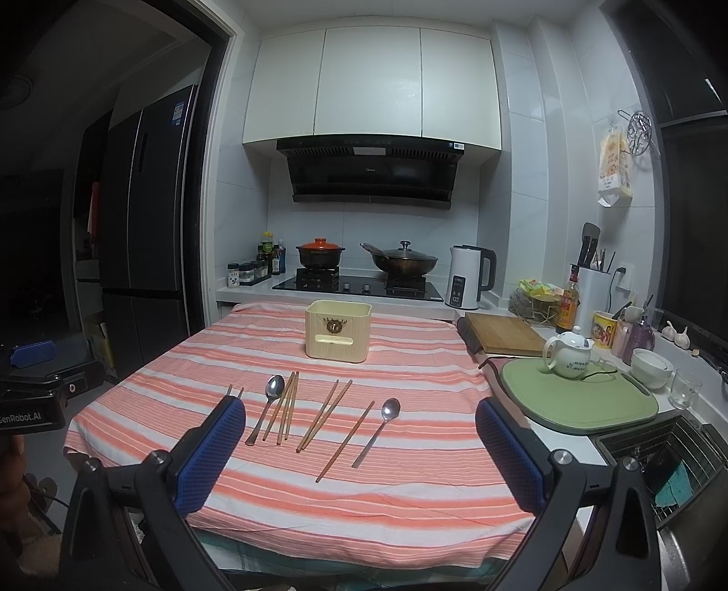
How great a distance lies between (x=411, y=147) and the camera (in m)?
1.087

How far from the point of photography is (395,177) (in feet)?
4.338

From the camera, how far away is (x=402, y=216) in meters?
1.532

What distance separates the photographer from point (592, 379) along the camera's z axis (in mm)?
463

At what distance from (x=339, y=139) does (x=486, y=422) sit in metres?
1.328

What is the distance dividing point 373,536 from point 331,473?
0.408 feet

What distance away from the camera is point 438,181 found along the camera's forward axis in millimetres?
1297

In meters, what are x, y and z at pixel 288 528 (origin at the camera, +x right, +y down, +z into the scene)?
(-0.085, 0.255, 0.253)

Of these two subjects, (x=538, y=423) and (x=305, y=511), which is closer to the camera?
(x=305, y=511)

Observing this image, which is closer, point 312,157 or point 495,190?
point 495,190

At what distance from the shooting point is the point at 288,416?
1.579 ft

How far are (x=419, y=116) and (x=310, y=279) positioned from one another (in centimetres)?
95.3

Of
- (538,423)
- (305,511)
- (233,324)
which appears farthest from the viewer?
(233,324)

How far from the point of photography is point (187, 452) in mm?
70

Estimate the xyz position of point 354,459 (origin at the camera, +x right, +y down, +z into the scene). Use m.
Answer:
(-0.007, 0.224, 0.391)

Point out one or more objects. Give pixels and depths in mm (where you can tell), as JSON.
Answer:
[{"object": "sink", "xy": [660, 464]}, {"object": "cream utensil holder", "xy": [338, 331], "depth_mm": 695}, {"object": "white teapot", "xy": [569, 355], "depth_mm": 464}, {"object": "wooden cutting board", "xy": [503, 334], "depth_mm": 731}, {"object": "green mat", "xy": [578, 403], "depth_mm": 388}]

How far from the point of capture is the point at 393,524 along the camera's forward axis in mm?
271

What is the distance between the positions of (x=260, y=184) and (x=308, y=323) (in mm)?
1157
